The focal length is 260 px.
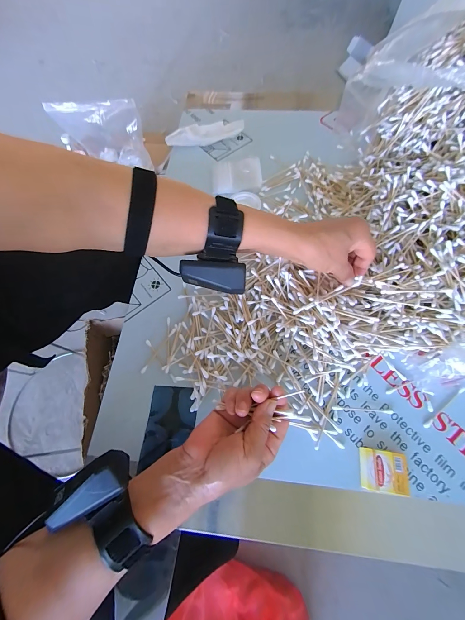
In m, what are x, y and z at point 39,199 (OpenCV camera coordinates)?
(-0.137, -0.078, 0.184)

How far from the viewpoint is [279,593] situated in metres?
0.54

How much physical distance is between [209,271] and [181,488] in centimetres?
20.7

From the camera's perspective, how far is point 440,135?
379mm

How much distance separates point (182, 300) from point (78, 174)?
0.678ft

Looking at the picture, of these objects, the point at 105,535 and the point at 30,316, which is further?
the point at 30,316

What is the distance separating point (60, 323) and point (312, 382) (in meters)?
0.40

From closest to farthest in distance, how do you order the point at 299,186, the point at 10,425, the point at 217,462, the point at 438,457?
the point at 217,462 < the point at 438,457 < the point at 299,186 < the point at 10,425

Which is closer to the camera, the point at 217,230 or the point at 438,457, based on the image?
the point at 217,230

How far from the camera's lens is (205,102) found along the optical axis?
0.57 metres

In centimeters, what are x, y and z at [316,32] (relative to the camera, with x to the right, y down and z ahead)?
(49.8, -164.7, 153.7)

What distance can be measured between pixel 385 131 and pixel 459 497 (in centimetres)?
51.8

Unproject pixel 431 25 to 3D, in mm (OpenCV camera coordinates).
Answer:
(245, -351, 320)

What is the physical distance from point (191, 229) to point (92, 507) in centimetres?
25.8

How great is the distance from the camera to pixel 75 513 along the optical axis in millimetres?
216

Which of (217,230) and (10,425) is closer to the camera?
(217,230)

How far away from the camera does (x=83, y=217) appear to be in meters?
0.21

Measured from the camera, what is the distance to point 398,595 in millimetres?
647

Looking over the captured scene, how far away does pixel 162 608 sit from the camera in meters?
0.24

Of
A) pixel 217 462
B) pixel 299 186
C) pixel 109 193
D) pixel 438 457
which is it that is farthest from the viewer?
pixel 299 186

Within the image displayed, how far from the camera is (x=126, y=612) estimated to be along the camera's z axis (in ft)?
0.77

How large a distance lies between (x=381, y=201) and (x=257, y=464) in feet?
1.27

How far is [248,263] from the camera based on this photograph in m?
0.40
